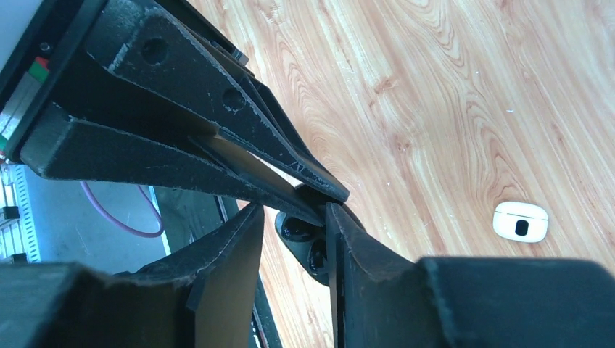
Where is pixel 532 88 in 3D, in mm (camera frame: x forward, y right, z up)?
(381, 283, 103)

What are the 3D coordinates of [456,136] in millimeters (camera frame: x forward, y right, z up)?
(408, 200, 47)

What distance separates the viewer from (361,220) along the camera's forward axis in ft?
1.453

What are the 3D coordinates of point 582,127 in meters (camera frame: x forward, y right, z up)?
(0.361, 0.327, 0.052)

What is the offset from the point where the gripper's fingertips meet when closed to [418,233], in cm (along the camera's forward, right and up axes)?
(26.7, 15.9, -6.5)

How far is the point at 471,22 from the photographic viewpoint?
0.410 m

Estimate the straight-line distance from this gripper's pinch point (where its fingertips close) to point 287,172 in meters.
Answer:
0.021

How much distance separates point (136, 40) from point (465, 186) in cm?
41.1

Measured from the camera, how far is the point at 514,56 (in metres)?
0.390

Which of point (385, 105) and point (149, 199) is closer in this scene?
point (385, 105)

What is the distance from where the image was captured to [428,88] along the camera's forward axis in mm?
423

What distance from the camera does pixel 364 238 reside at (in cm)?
9.6

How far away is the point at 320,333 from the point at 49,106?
1.500ft

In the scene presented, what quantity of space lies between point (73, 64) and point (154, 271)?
59mm

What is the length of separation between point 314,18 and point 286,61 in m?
0.079

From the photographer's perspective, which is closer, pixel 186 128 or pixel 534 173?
pixel 186 128

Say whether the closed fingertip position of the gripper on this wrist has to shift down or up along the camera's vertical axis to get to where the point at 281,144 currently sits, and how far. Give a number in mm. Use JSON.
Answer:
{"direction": "up", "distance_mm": 29}

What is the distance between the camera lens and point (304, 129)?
0.483 metres

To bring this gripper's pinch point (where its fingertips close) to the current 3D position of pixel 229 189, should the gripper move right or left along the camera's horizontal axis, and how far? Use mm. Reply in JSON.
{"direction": "left", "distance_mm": 25}

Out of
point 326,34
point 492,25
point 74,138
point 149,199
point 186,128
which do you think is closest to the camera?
point 74,138

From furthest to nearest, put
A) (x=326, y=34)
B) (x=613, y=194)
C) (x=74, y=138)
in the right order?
(x=326, y=34) → (x=613, y=194) → (x=74, y=138)

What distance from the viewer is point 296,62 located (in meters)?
0.494

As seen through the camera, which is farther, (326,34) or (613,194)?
(326,34)

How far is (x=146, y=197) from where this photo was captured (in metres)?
0.573

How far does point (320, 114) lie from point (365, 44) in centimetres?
12.1

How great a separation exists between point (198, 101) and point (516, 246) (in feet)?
1.368

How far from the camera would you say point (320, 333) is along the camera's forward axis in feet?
1.484
